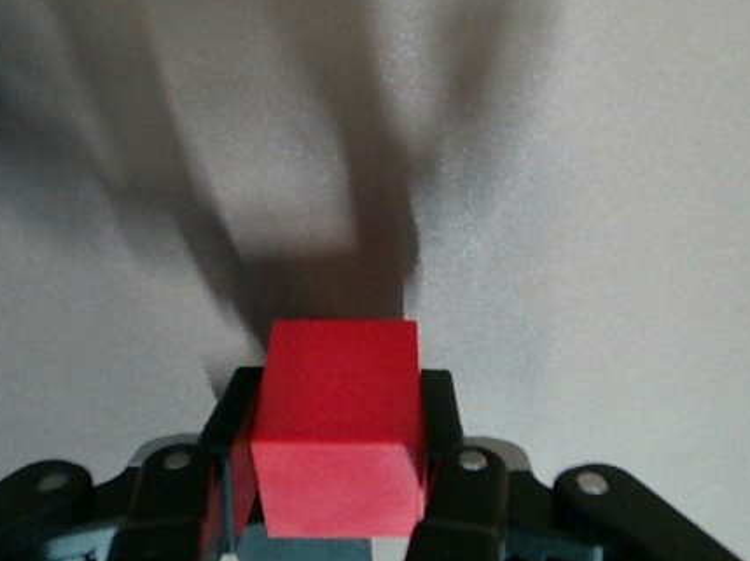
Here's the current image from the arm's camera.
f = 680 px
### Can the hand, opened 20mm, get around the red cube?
No.

